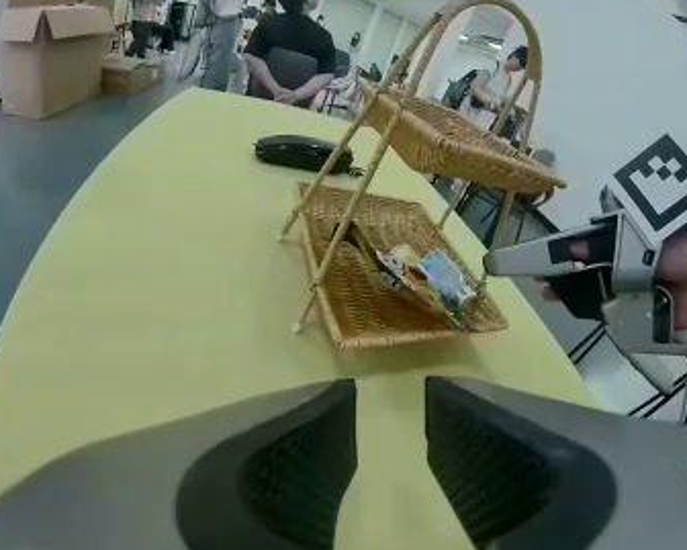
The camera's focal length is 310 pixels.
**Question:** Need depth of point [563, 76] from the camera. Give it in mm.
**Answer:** 2691 mm.

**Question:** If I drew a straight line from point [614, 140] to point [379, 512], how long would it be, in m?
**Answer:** 3.774 m.

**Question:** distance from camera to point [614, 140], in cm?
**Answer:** 228.6 cm.

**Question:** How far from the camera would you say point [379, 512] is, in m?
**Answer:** 0.209 m.

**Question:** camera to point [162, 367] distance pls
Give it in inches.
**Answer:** 9.6 in.

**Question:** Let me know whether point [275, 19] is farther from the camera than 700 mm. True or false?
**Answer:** True.

